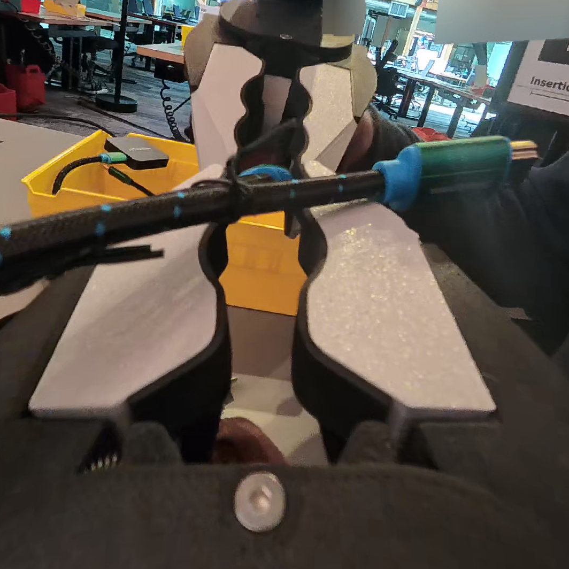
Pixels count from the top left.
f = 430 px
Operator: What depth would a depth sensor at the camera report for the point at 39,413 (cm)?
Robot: 6
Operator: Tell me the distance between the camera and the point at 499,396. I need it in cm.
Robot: 7
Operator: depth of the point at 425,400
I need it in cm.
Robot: 7
